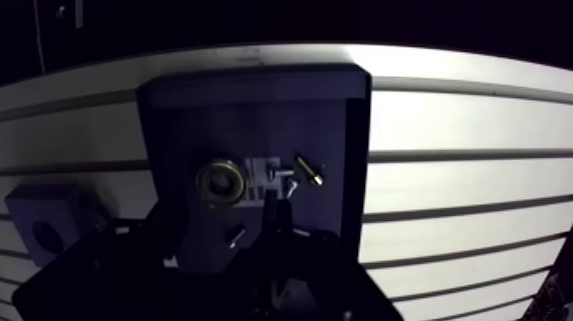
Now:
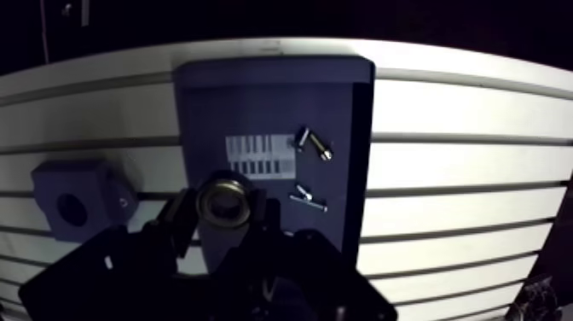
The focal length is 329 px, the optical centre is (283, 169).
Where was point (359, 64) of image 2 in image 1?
[353, 76]
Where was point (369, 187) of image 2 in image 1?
[366, 211]
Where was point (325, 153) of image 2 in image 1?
[315, 178]
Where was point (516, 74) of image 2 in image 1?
[532, 81]
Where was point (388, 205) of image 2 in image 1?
[387, 229]
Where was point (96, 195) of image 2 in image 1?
[69, 223]
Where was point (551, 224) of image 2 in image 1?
[564, 239]
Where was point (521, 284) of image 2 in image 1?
[531, 299]
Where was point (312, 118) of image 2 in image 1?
[300, 139]
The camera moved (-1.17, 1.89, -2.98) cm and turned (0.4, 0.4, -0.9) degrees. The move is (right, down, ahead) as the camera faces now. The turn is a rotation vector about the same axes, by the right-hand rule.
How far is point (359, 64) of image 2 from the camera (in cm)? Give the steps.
Match in image 1: (353, 76)
Lens distortion: too large to triangulate
Depth ≈ 19.2 cm
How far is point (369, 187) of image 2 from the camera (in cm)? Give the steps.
Match in image 1: (366, 211)
Lens distortion: small
Corrected for the turn = (366, 211) rotated by (-0.4, -0.4, 0.9) degrees = (363, 215)
Shift in y = 215 - 187 = 28 px
Pixels from centre = 215 - 169 = 46 px
Depth = (focal length · move down - pixels from centre · move ahead) / shift = (329 · 1.89 - 46 · (-2.98)) / 28 = (621.81 - (-137.08)) / 28 = 758.89 / 28 = 27.1 cm
